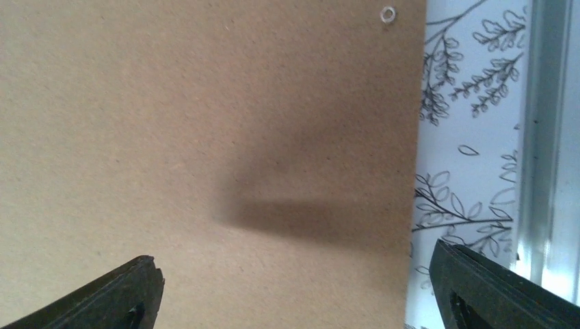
Q: In a straight line, how far is the metal side rail near <547, 137> from the fingertips? Reply in plain English.
A: approx 8.2 centimeters
